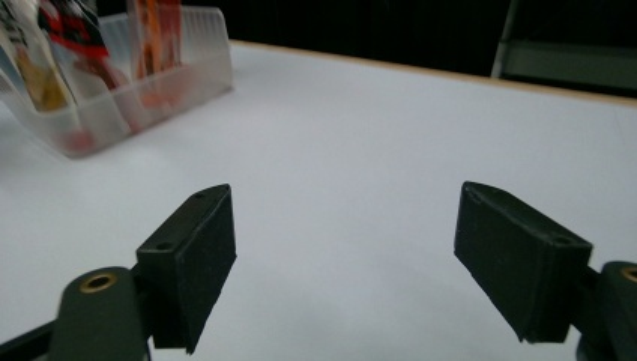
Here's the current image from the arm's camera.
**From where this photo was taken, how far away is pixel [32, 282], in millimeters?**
201 millimeters

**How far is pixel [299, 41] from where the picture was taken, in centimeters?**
151.3 centimeters

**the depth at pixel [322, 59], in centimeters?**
51.3 centimeters

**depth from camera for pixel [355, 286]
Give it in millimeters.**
185 millimeters

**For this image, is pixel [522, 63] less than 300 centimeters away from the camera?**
yes

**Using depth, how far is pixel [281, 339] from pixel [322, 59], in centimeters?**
44.3 centimeters

